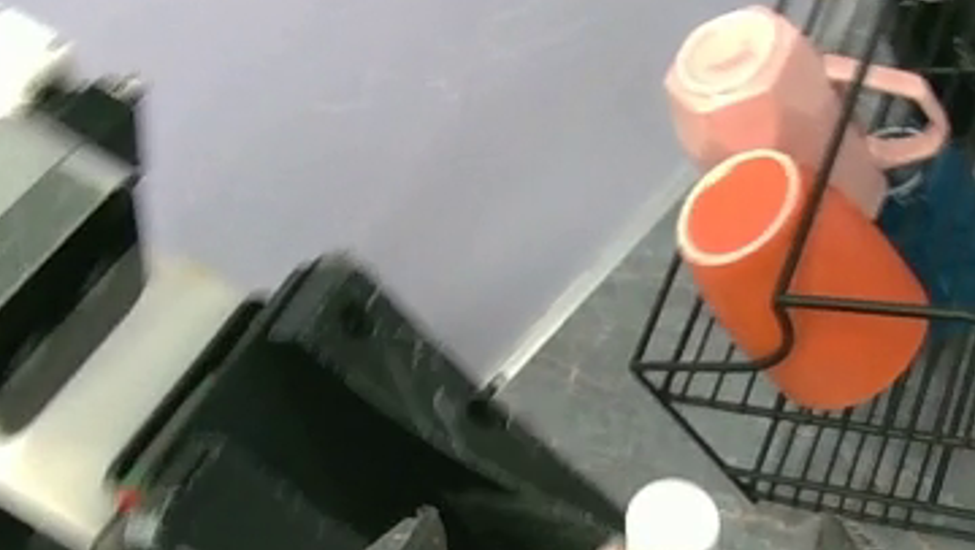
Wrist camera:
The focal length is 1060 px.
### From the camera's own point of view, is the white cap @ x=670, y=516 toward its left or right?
Right.

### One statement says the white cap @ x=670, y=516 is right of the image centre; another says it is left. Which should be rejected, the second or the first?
The second.

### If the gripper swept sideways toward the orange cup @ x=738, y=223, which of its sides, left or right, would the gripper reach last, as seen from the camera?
Right.

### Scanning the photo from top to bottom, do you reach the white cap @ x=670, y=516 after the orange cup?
Yes.

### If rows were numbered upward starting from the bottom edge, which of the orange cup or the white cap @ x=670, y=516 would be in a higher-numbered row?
The orange cup.

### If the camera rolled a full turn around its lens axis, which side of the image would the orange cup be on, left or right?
Right.

